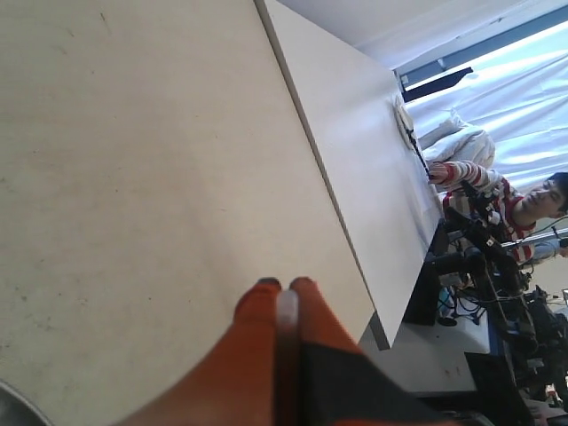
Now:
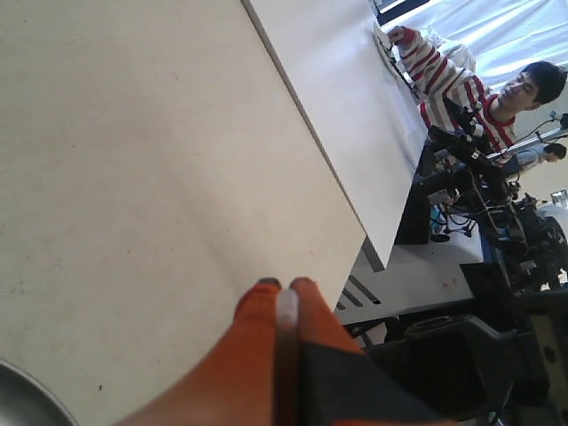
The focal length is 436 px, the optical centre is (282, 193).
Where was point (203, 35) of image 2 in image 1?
[245, 99]
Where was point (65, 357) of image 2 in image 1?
[75, 400]
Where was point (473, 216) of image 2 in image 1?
[483, 304]
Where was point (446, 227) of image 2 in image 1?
[454, 311]
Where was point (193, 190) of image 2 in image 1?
[216, 244]
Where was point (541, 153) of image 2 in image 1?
[557, 248]
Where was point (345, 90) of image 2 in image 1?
[368, 162]
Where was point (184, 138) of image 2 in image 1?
[215, 193]
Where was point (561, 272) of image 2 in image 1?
[567, 374]
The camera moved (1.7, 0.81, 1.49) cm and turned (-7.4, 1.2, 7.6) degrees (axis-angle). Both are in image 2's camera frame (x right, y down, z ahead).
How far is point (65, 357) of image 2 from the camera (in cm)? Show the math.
Match in image 1: (75, 400)
Lens distortion: small
Corrected for the turn = (75, 400) rotated by (7.4, -1.2, -7.6) degrees = (100, 361)
Parallax in x = 100 − 65 = 35 px
Pixels from centre = 100 − 282 = -182 px
Depth = (focal length × move right − pixels from centre × move ahead) / parallax = (436 × 1.7 − (-182) × 1.49) / 35 = (741.2 − (-271.18)) / 35 = 1012.38 / 35 = 28.9 cm
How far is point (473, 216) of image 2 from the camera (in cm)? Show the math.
Match in image 1: (483, 304)
Lens distortion: small
Corrected for the turn = (483, 304) rotated by (7.4, -1.2, -7.6) degrees = (477, 219)
Parallax in x = 477 − 473 = 4 px, too small to triangulate
Depth by eye ≈ 140.7 cm
